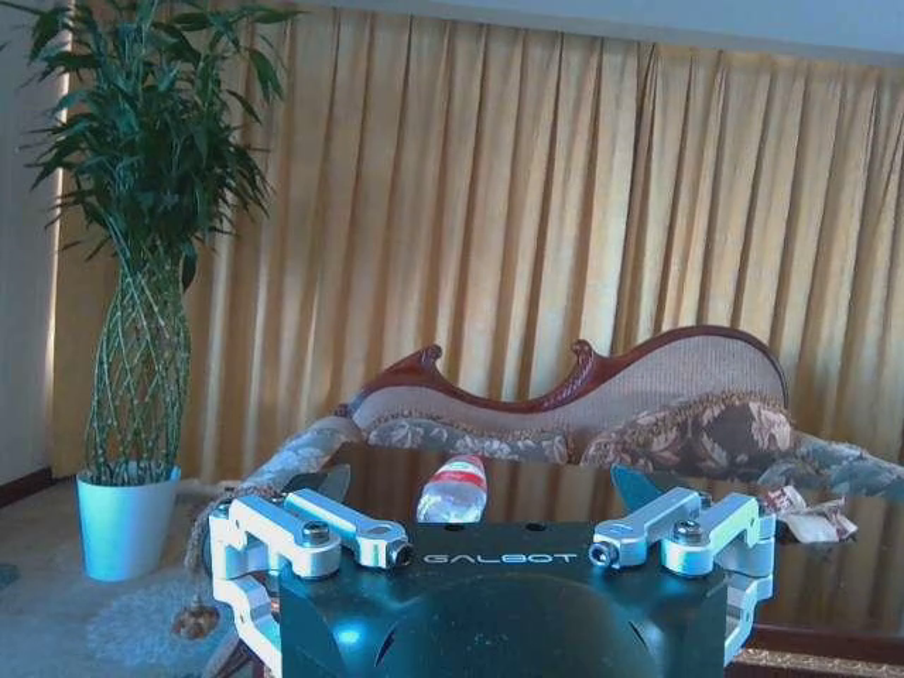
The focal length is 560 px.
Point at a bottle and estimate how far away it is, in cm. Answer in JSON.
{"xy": [452, 492], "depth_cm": 59.9}
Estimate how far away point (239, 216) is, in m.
2.616
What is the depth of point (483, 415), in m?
2.064
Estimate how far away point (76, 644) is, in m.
1.584
